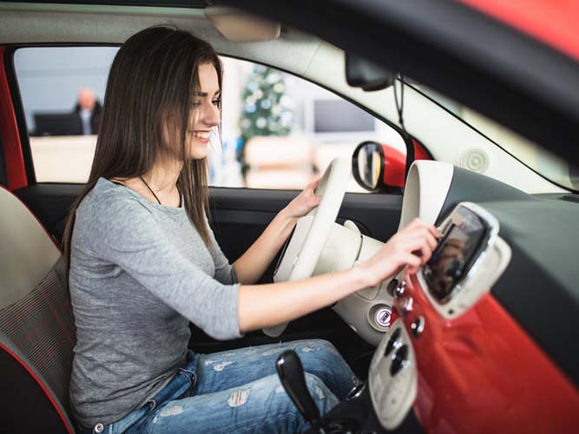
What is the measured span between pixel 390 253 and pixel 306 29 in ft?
1.60

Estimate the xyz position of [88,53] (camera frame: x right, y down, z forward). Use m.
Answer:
(-3.35, -2.72, 9.04)

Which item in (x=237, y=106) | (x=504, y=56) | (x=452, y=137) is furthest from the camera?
(x=237, y=106)

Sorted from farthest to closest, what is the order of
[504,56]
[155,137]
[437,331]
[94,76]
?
[94,76] > [155,137] > [437,331] > [504,56]

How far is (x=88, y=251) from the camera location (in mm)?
1052

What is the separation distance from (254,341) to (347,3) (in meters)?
1.56

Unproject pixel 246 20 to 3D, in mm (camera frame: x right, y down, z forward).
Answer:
(-110, -511, 1412)

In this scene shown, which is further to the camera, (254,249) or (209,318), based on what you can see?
(254,249)

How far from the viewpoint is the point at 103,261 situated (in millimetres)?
1052

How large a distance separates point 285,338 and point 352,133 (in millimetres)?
7943

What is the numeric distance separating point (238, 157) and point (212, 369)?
6.25 meters

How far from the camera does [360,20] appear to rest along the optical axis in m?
0.42

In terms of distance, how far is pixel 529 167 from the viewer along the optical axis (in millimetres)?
1595

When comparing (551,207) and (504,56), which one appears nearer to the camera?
(504,56)

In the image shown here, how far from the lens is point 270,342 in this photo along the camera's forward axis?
1.87m

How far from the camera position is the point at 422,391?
0.77 meters

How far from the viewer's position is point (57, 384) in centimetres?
123

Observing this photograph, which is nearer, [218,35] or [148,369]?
[148,369]

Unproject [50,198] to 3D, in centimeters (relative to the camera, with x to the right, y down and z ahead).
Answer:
(-87, -7, 198)

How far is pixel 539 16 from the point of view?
394mm

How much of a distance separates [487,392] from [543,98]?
397 millimetres

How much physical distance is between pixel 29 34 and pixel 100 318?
1.12m

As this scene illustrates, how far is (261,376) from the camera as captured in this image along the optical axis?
1315 mm
